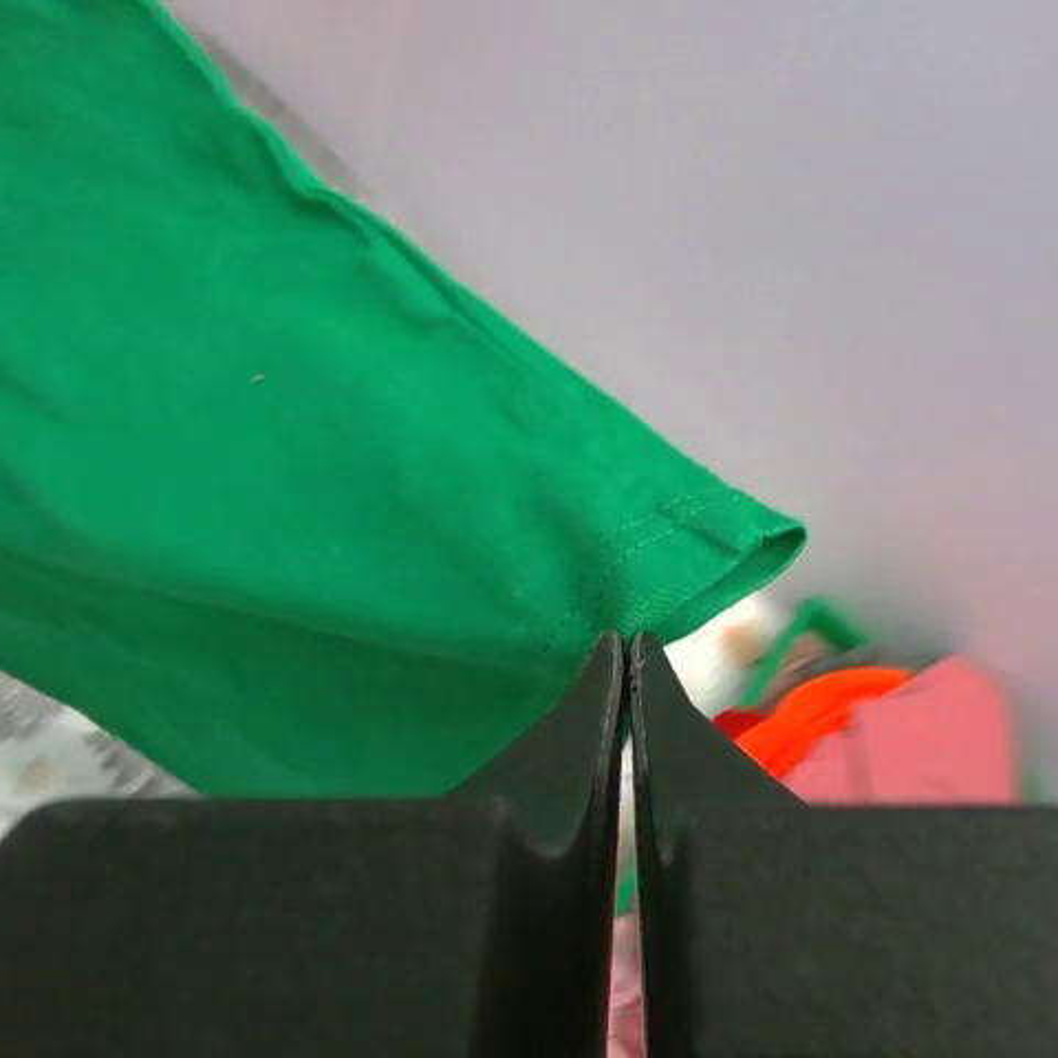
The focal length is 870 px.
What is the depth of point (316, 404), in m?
0.22
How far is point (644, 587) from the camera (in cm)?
16.3
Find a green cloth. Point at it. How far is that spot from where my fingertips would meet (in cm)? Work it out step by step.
Where the fingertips would meet: at (627, 650), depth ≈ 14.9 cm
Green cloth: at (274, 505), depth ≈ 21.2 cm
Ahead = object depth - fingertip depth = 21.2 - 14.9 = 6.3 cm
Right of the fingertips ≈ -8.7 cm
Down from the fingertips ≈ -2.7 cm
Total distance = √(ahead² + right² + down²) = √(6.3² + (-8.7)² + (-2.7)²) = 11.1 cm
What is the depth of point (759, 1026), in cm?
2.9
